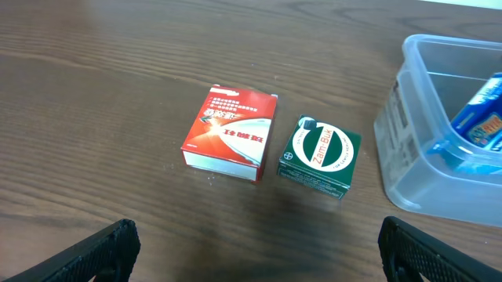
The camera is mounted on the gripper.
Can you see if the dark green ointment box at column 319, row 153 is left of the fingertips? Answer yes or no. No
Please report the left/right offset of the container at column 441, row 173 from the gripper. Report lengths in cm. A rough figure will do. My estimate is 12 centimetres right.
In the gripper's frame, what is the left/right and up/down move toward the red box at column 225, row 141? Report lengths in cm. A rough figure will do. The gripper should go 2 centimetres left and 3 centimetres down.
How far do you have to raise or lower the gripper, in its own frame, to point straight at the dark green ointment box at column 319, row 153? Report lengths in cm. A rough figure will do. Move 4 centimetres down.
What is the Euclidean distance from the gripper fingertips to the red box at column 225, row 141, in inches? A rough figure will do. Close to 5 inches.
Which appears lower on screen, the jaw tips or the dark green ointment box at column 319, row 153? The jaw tips are lower in the frame.
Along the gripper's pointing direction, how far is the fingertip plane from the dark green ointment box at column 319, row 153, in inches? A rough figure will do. 5 inches along the approach axis.
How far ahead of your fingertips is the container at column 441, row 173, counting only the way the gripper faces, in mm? 64 millimetres or so.
